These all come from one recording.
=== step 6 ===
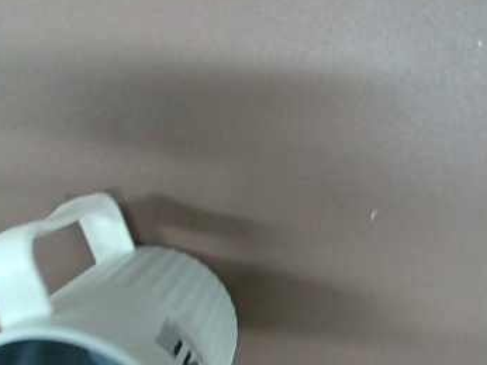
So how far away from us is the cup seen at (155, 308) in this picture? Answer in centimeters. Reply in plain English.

Estimated at 17.4 cm.

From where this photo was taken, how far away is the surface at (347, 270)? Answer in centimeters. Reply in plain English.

It's 23.5 cm away.

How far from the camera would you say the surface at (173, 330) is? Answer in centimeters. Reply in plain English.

Depth: 16.7 cm.

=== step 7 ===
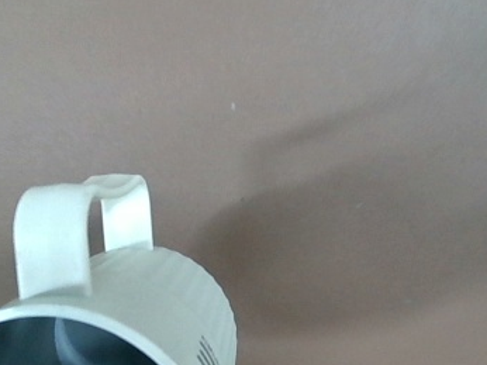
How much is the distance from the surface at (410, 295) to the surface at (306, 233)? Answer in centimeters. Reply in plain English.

They're about 6.5 cm apart.

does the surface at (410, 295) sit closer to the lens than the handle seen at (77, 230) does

no

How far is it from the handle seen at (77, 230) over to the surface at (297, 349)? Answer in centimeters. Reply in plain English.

Best guess: 19.2 cm.

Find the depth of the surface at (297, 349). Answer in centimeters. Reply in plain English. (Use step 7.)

I'd say 29.8 cm.

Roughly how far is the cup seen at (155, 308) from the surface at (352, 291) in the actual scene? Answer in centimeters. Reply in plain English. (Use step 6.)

Straight line: 9.9 cm.

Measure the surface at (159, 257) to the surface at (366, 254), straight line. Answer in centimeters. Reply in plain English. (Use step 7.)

Estimated: 14.3 cm.

